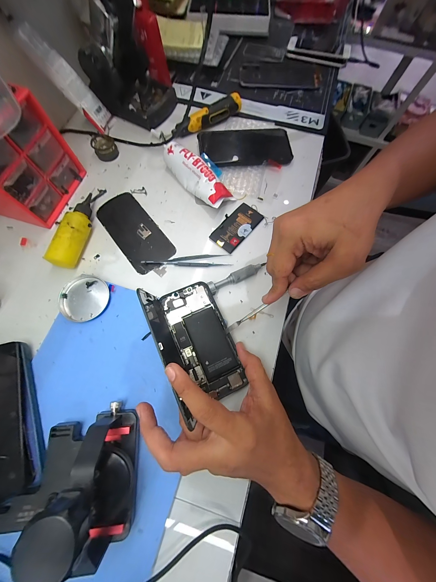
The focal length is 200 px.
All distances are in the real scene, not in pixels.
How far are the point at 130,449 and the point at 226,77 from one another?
688 millimetres

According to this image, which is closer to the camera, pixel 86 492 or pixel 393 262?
pixel 86 492

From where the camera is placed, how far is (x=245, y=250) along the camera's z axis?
316 millimetres

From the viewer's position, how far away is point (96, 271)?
0.306 meters

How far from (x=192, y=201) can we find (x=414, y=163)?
283 millimetres

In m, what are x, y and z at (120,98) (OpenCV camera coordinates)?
(-0.177, -0.348, 0.369)

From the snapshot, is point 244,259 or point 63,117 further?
point 63,117

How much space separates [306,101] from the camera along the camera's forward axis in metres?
0.416

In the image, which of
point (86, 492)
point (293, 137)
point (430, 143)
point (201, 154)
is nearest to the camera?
point (86, 492)

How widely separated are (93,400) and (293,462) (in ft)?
0.764

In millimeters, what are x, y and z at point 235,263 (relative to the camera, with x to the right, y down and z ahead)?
(27, -42, 311)

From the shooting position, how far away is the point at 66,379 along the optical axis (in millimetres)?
256

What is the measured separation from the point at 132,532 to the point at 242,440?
0.165 metres

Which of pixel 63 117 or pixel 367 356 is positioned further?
pixel 63 117

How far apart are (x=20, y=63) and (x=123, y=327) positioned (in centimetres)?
42.0

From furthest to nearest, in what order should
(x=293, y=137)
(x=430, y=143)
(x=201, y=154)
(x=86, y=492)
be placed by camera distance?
(x=293, y=137) > (x=201, y=154) > (x=430, y=143) > (x=86, y=492)

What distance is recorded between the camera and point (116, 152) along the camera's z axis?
14.28 inches

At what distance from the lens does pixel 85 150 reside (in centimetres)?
37.6

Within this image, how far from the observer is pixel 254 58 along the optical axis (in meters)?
0.459

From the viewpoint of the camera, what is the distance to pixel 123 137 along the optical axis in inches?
16.10

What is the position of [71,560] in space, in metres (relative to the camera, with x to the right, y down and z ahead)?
(-0.090, 0.166, 0.126)

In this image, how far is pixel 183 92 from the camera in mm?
420

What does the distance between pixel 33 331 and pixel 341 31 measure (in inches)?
36.64
